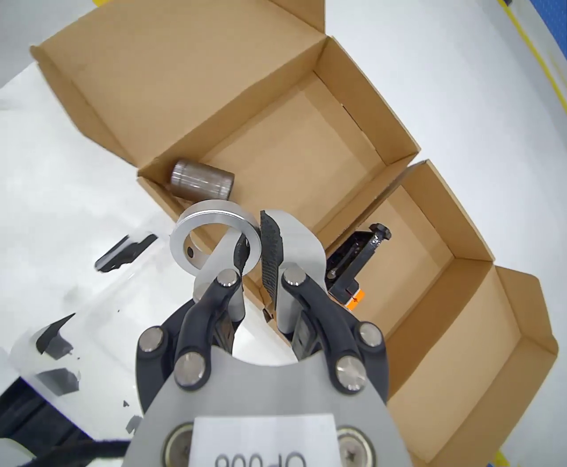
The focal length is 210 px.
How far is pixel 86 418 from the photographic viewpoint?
274 millimetres

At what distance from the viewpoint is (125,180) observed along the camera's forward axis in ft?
0.953

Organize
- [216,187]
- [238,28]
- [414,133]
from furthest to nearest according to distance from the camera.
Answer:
[414,133], [238,28], [216,187]

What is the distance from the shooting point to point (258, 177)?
320mm

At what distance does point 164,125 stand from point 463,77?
0.600m

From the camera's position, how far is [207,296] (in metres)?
0.077

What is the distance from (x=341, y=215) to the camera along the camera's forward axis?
1.073 ft

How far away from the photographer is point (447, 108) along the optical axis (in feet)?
1.309

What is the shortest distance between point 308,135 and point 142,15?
300mm

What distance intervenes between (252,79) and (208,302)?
28.3 centimetres

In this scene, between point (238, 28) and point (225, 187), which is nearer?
point (225, 187)

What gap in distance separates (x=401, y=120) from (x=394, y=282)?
0.297 meters

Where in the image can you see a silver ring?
[214,234]

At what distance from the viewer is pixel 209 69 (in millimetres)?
268

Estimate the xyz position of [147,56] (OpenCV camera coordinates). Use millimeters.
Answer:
(-170, -235, 278)

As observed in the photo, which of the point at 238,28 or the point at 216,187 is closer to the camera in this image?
the point at 216,187

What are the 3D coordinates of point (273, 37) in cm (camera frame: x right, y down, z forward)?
(0.2, -26.1, 27.8)

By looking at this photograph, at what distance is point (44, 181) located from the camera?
274 mm
